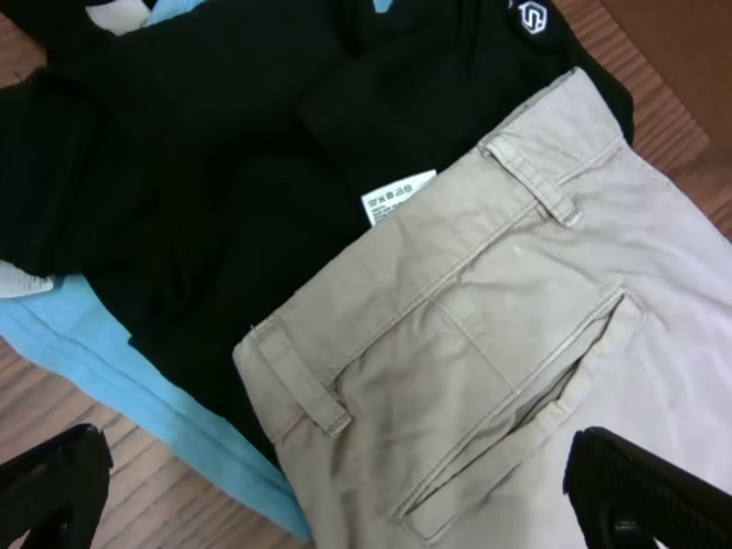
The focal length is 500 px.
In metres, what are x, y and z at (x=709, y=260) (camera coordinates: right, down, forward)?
(0.159, -0.007, 0.237)

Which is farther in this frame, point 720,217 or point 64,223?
point 720,217

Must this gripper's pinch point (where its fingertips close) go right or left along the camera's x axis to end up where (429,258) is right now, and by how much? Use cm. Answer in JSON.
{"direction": "right", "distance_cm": 3.2}

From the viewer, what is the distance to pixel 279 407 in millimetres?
193

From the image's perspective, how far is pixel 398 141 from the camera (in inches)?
8.47

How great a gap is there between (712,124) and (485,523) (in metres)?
0.284

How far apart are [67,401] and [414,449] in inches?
6.05

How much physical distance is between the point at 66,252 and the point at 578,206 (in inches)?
8.66

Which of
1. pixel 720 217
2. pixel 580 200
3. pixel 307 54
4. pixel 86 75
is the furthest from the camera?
pixel 720 217

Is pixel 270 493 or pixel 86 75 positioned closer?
pixel 86 75

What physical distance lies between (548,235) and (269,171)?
0.411 feet

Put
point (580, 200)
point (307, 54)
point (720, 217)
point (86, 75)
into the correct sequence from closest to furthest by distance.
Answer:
point (86, 75), point (307, 54), point (580, 200), point (720, 217)

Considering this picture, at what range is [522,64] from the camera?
0.264 m

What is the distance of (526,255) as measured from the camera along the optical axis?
219 mm

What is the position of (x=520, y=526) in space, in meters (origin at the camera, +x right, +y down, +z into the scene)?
(0.064, 0.106, 0.210)

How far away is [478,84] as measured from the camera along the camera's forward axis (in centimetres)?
24.3

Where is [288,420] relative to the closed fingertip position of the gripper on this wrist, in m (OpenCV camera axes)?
(-0.025, 0.023, 0.099)

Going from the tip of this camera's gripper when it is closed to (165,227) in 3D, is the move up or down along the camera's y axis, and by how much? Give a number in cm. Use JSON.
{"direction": "up", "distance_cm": 5.3}

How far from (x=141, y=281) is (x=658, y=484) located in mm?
189

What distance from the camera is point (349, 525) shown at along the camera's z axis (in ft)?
0.650

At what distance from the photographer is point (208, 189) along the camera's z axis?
200 mm

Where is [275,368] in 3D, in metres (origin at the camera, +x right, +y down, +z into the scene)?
(-0.036, 0.037, 0.192)

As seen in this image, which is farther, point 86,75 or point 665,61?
point 665,61

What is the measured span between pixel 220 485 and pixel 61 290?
0.368ft

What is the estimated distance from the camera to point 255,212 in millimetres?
213

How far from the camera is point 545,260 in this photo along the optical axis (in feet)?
0.722

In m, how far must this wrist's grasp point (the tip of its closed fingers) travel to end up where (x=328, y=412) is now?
0.107
